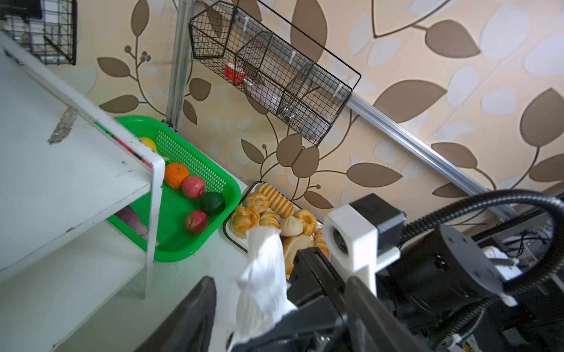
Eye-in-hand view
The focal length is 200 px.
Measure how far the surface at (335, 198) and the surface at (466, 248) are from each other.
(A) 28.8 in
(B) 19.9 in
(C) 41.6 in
B
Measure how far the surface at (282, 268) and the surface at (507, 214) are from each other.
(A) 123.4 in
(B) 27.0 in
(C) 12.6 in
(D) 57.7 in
B
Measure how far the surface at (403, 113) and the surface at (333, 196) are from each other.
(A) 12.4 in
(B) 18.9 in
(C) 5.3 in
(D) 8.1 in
A
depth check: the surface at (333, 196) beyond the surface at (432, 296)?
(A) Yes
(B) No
A
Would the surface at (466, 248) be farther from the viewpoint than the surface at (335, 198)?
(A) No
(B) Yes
A
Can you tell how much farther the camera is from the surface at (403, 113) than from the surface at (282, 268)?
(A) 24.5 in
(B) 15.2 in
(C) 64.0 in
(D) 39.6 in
B
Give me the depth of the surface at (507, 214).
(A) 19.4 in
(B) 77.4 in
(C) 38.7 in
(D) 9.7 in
A
